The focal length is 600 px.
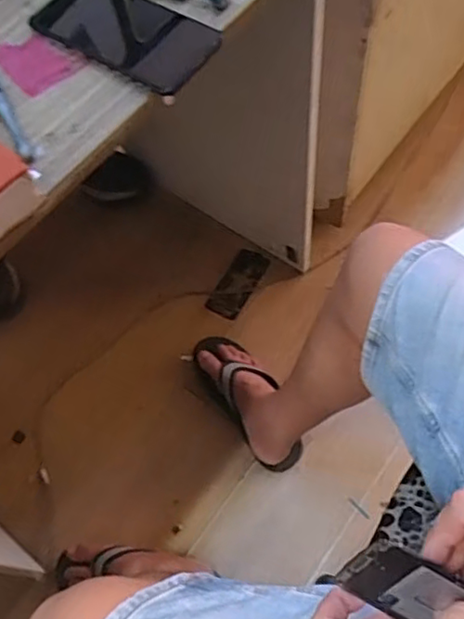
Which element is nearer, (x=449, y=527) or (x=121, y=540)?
(x=449, y=527)

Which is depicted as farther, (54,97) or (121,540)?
(121,540)

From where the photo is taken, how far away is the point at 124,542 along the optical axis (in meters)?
1.01

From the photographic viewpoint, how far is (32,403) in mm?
1136

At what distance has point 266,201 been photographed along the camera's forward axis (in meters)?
1.11

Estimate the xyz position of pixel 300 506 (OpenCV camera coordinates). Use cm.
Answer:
(11.8, 34.1, 105.0)

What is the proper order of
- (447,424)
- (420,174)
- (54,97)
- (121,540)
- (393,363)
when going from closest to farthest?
(54,97)
(447,424)
(393,363)
(121,540)
(420,174)

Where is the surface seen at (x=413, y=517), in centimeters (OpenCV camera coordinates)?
(17.1, 19.6, 57.2)

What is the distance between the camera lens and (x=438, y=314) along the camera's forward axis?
55.8cm

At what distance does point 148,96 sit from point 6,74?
0.13m

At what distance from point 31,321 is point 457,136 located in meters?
1.01

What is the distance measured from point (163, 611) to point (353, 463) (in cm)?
64.0

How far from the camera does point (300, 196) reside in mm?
1072

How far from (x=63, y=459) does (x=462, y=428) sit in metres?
0.78

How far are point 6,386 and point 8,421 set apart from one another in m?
0.07

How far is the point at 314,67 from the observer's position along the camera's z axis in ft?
2.55

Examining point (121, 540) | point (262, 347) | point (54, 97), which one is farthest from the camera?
point (262, 347)

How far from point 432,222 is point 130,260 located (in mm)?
663

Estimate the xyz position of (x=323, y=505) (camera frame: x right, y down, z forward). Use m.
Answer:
(0.158, 0.339, 1.050)

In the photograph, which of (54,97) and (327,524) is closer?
(54,97)

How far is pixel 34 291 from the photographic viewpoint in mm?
1193

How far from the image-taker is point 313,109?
2.739 ft

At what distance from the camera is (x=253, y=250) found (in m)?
1.31
